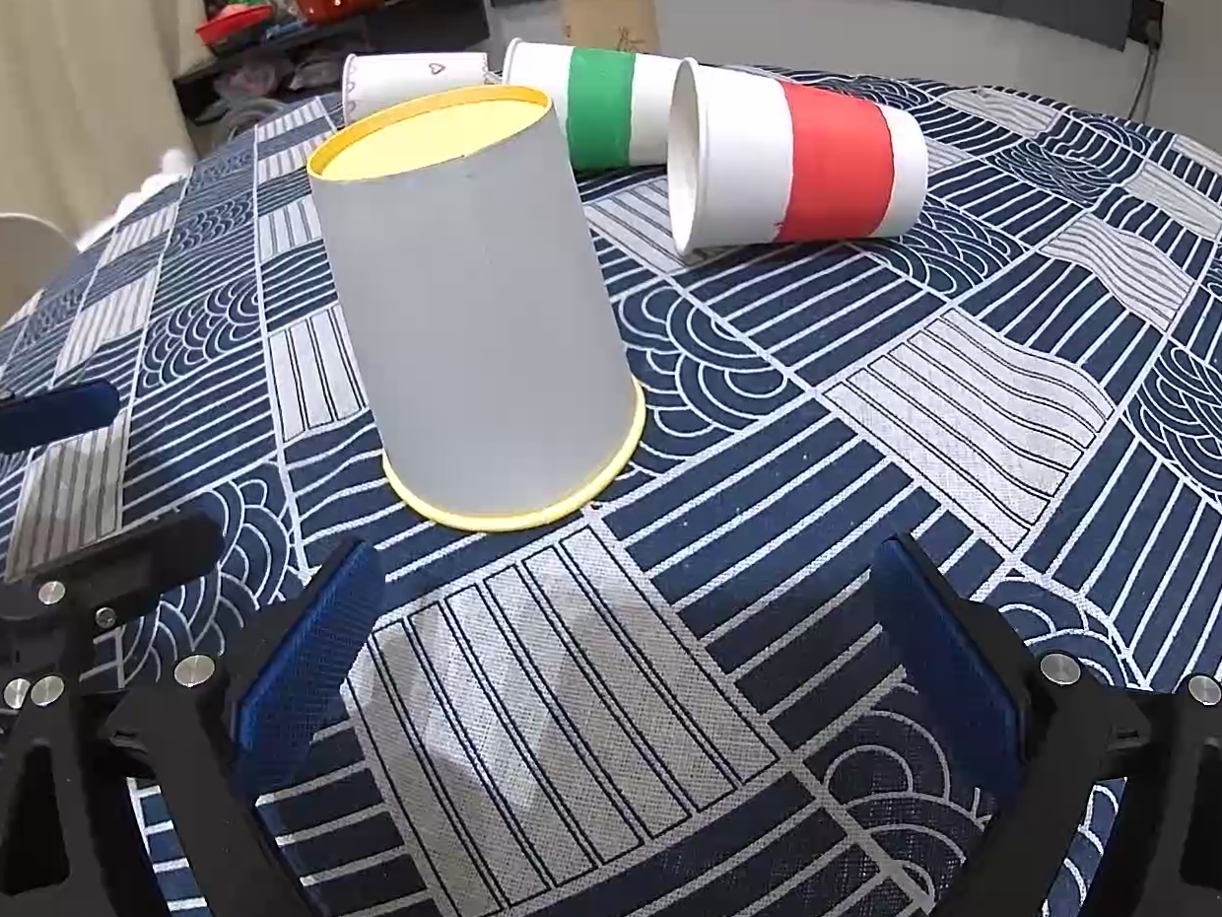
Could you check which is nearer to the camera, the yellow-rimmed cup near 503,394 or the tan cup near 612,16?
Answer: The yellow-rimmed cup is closest.
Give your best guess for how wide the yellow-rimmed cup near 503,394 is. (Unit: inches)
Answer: It's about 2.3 inches across.
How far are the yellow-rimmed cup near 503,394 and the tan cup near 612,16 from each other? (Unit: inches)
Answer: About 9.8 inches.
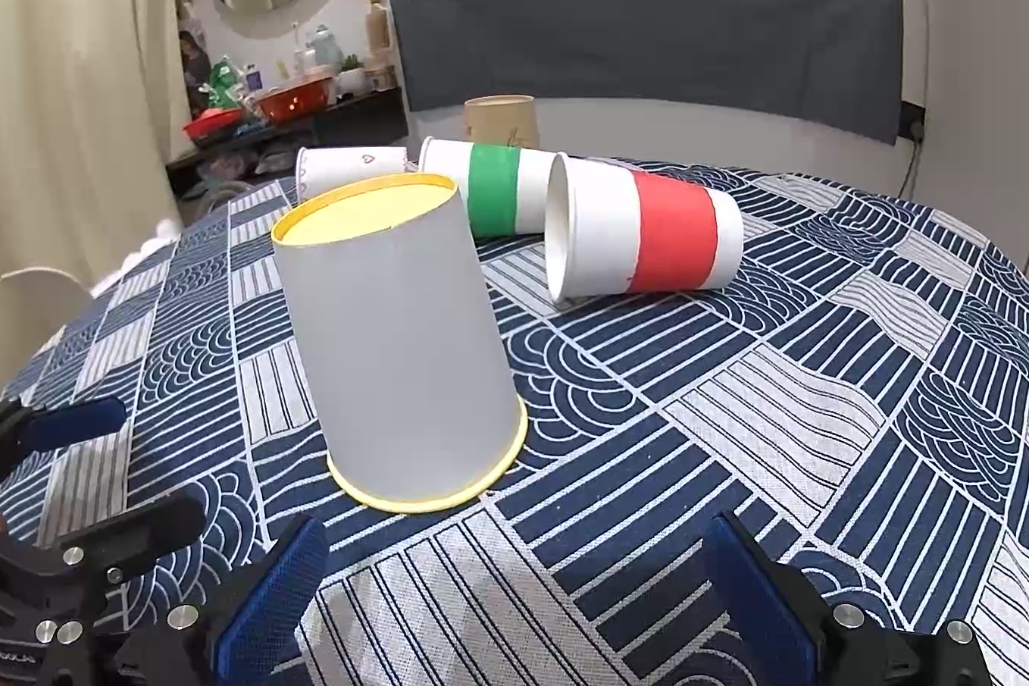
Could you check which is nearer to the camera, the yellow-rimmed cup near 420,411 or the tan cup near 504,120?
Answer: The yellow-rimmed cup is closest.
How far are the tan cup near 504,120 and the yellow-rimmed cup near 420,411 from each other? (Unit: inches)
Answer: About 9.8 inches.
